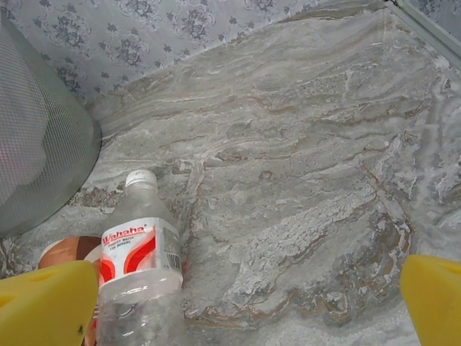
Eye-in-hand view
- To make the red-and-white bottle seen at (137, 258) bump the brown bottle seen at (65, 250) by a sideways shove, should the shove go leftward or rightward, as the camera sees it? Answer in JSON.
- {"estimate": "leftward"}
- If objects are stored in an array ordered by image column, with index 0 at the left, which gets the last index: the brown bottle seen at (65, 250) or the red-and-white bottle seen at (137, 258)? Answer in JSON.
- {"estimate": "the red-and-white bottle"}
